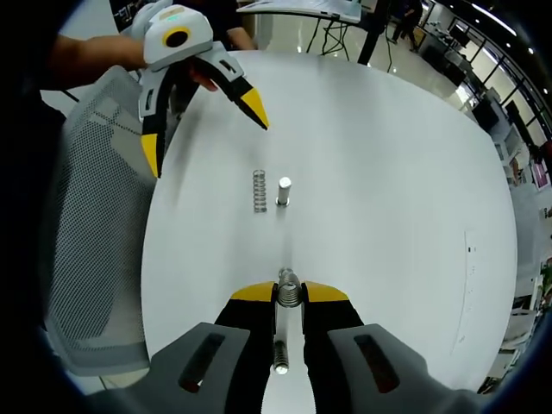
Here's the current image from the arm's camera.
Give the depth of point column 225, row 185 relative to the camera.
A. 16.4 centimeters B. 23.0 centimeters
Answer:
B. 23.0 centimeters
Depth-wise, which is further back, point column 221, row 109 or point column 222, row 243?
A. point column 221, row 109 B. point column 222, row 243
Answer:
A. point column 221, row 109
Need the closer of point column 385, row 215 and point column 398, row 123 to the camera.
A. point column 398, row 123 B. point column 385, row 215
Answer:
B. point column 385, row 215
